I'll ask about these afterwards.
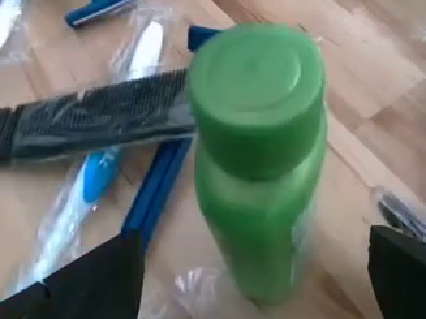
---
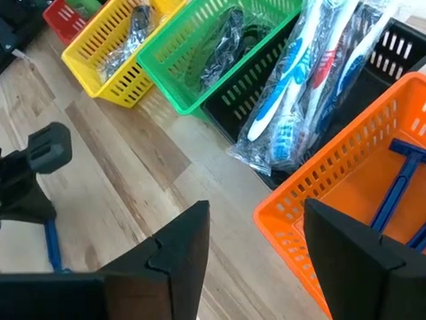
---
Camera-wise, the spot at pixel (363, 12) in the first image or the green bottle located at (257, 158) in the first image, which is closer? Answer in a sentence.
Comparing the spot at pixel (363, 12) in the first image with the green bottle located at (257, 158) in the first image, the nearer to the camera is the green bottle located at (257, 158) in the first image.
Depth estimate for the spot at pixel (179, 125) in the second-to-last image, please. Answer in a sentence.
Looking through the camera, the spot at pixel (179, 125) in the second-to-last image is about 158 millimeters away.
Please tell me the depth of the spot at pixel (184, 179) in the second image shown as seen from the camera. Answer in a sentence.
The range from the camera to the spot at pixel (184, 179) in the second image shown is 307 millimeters.
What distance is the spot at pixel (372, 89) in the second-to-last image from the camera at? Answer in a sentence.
The range from the camera to the spot at pixel (372, 89) in the second-to-last image is 179 millimeters.
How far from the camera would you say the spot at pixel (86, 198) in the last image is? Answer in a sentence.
Relative to the camera, the spot at pixel (86, 198) in the last image sits at a depth of 357 millimeters.
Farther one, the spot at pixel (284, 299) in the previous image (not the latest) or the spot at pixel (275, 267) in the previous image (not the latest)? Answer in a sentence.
Of the spot at pixel (284, 299) in the previous image (not the latest) and the spot at pixel (275, 267) in the previous image (not the latest), the more distant from the viewpoint is the spot at pixel (284, 299) in the previous image (not the latest).
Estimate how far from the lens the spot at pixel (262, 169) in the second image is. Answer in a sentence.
Seen from the camera, the spot at pixel (262, 169) in the second image lies at a depth of 212 millimeters.
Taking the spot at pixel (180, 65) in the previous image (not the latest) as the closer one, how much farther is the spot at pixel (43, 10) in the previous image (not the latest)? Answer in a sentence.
The extra depth of the spot at pixel (43, 10) in the previous image (not the latest) over the spot at pixel (180, 65) in the previous image (not the latest) is 35 millimeters.
